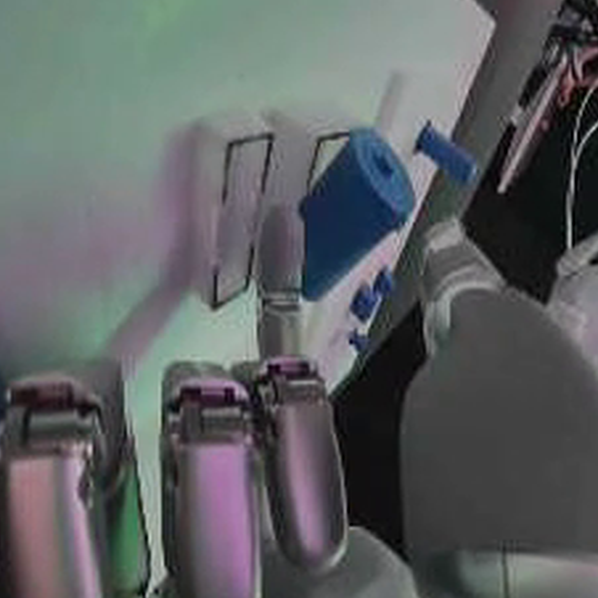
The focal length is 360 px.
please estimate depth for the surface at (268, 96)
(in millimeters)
116 mm

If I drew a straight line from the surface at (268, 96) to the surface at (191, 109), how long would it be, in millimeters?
31 mm

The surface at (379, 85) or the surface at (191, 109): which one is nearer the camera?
the surface at (191, 109)

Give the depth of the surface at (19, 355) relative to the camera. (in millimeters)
85 mm

